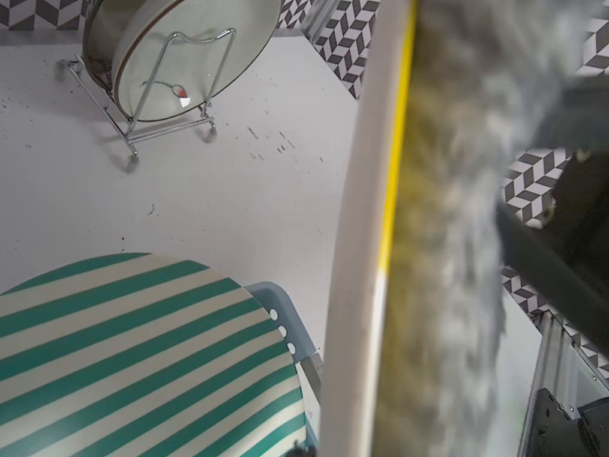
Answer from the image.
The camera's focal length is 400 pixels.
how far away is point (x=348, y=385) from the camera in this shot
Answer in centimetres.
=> about 6.7 centimetres
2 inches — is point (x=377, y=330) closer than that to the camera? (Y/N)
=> N
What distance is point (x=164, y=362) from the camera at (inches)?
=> about 10.4 inches
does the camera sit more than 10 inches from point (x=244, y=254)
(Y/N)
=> Y
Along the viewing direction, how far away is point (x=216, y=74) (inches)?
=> about 16.8 inches
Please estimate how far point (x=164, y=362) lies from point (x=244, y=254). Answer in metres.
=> about 0.198 metres
